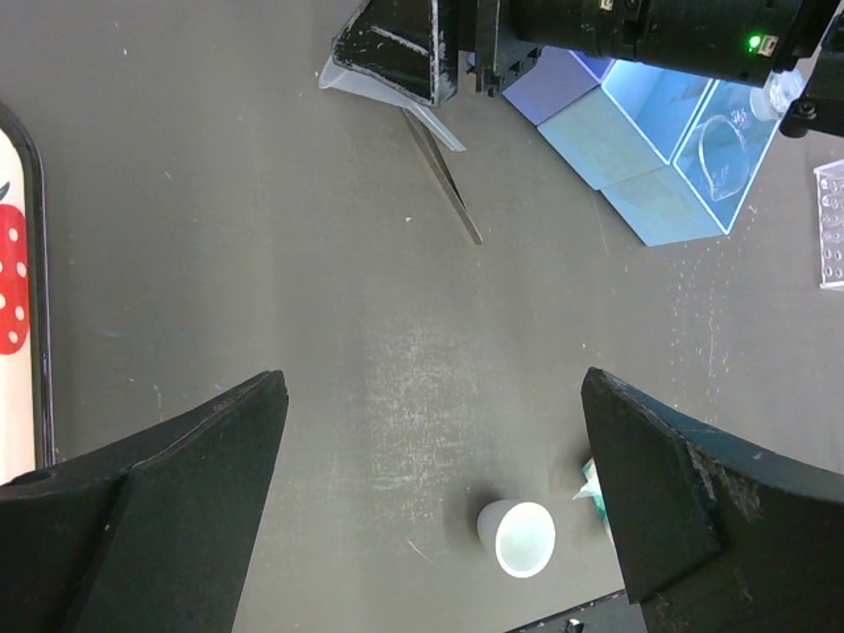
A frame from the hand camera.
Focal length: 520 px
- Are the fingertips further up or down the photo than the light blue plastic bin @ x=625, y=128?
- down
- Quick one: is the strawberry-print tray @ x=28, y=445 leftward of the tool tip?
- yes
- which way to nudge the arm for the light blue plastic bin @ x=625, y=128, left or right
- right
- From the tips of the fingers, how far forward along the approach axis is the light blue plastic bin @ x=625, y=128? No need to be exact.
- 23 cm
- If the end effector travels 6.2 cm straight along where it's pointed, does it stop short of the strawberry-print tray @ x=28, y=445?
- no
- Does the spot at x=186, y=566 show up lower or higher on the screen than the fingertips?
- lower
